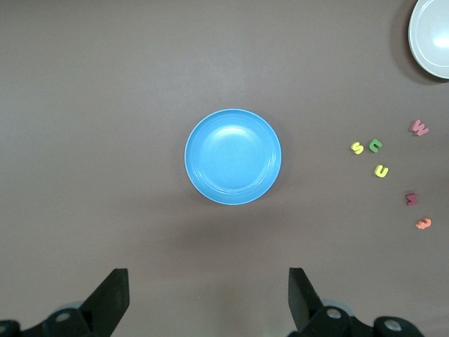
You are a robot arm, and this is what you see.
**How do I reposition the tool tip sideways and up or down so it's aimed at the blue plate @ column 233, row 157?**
Move the gripper 2.3 cm to the right and 5.6 cm up.

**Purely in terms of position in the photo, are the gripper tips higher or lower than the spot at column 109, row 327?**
In the photo, the gripper tips appear higher than the spot at column 109, row 327.

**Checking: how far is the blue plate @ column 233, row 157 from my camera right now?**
Roughly 57.2 cm.

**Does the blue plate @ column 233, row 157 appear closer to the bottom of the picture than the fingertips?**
No.

